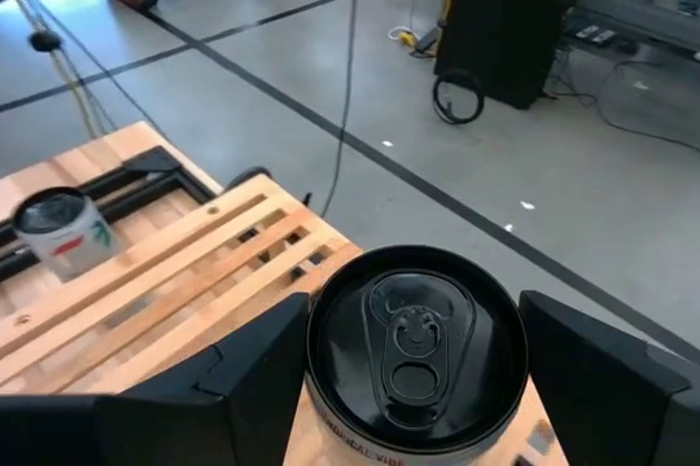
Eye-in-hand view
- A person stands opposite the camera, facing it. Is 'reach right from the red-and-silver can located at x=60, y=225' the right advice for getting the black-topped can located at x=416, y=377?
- No.
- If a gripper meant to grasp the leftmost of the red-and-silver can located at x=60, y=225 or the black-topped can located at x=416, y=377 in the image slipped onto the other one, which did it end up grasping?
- The black-topped can.
